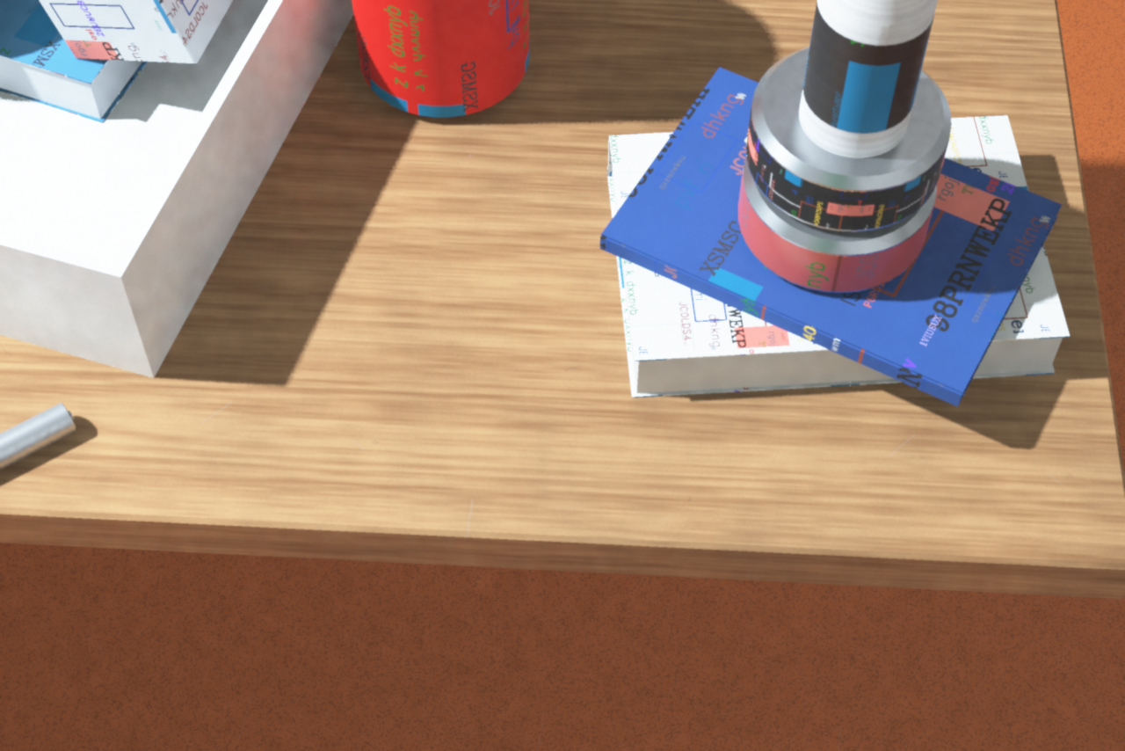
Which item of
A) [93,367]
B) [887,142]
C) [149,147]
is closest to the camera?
[887,142]

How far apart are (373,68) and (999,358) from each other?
334 millimetres

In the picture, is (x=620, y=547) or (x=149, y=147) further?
(x=149, y=147)

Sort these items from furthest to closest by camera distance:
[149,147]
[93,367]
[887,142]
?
[149,147] → [93,367] → [887,142]

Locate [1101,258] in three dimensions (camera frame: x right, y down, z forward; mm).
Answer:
(494, -107, 1647)

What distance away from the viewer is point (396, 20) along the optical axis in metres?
0.848

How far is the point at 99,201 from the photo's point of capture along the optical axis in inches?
34.25

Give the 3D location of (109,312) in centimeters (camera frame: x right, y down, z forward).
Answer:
(-19.7, -2.7, 78.0)

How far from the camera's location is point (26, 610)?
1.441 meters

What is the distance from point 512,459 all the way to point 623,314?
9.3 centimetres

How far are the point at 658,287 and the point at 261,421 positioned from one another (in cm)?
18.8

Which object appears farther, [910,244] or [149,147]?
[149,147]

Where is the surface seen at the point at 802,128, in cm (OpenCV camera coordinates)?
(10.1, -10.4, 75.6)

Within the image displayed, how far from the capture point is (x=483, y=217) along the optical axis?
2.851ft

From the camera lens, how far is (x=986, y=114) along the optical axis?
0.908 metres

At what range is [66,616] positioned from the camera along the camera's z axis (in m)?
1.439

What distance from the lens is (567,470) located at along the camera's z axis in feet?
2.585

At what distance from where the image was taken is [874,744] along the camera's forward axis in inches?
54.28

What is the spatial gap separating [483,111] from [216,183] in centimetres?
15.1

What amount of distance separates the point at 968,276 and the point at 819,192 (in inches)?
3.78

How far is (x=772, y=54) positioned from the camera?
36.65 inches

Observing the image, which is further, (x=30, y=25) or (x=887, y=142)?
(x=30, y=25)

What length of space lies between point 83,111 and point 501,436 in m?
0.284
